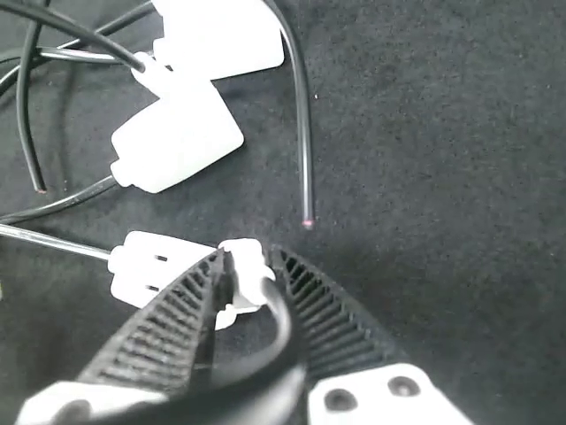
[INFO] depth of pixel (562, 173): 5.9 inches
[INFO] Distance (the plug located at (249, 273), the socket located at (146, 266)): 2.1 inches
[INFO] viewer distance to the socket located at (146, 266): 6.1 inches
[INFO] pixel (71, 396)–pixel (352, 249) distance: 4.4 inches
